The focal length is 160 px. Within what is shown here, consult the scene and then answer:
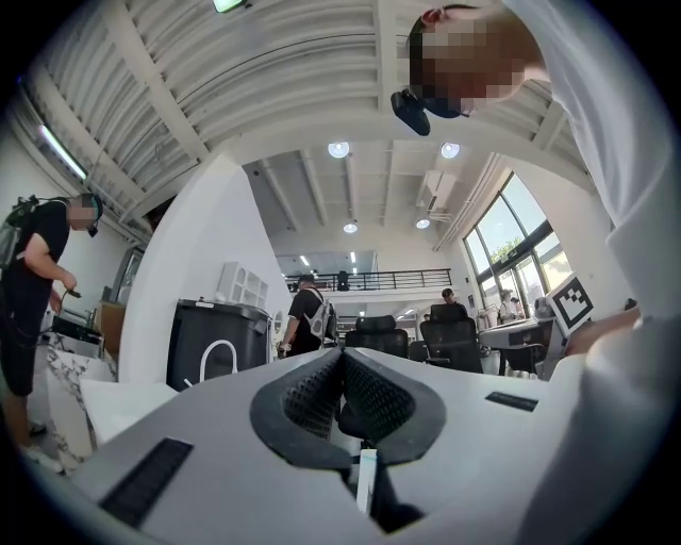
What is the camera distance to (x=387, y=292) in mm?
5965

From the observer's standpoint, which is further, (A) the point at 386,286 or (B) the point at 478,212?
(A) the point at 386,286

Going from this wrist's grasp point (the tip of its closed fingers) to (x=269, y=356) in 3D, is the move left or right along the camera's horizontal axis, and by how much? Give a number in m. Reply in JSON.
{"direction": "left", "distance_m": 0.535}

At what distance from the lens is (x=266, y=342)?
1.059 m

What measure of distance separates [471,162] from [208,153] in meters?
6.285

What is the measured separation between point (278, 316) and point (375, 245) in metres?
5.045

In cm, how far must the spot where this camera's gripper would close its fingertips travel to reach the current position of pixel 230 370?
97.9

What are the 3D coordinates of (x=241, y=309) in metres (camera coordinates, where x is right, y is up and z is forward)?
(-0.572, -0.218, 0.842)

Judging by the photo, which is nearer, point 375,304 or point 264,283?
point 264,283

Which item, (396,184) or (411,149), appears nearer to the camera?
(411,149)

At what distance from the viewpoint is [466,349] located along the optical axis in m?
1.050

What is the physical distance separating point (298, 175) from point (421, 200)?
14.458 feet

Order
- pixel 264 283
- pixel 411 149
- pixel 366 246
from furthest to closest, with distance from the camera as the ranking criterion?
pixel 366 246 > pixel 411 149 > pixel 264 283

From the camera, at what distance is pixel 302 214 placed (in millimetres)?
6675

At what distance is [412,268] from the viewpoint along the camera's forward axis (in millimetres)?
6556

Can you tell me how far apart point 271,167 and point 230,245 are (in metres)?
3.911

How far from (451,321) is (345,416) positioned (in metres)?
1.130

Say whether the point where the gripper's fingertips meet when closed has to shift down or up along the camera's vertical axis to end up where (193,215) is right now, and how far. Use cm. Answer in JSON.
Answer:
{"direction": "up", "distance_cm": 45.4}

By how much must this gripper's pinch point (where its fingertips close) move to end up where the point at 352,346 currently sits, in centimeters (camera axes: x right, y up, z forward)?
(10.8, -55.8, 113.1)

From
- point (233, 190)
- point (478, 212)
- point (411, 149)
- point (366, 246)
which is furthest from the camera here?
point (366, 246)

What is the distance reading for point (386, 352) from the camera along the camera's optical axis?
115.9cm

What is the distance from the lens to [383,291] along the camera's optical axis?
6.004m

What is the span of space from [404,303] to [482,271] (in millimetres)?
3207

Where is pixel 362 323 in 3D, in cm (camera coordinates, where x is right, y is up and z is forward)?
(21.4, -46.0, 139.6)

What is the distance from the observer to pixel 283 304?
13.303 feet

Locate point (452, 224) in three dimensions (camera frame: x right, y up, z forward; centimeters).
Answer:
(424.2, 179.3, 508.7)

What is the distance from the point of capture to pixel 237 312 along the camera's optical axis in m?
0.826
